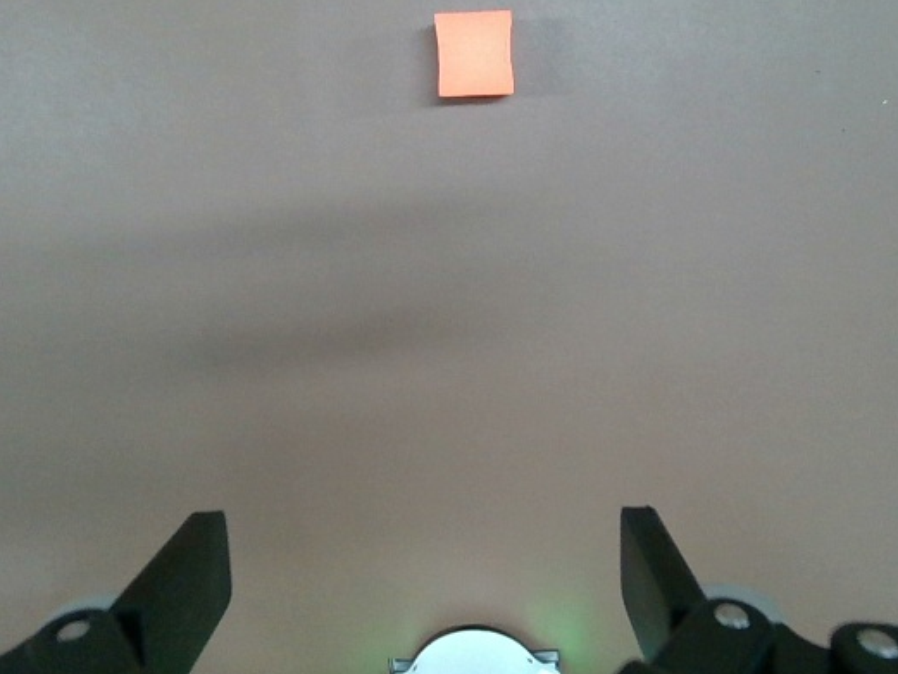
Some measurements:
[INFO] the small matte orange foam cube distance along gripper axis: 391 mm
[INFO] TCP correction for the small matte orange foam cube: Right 19 mm, up 203 mm
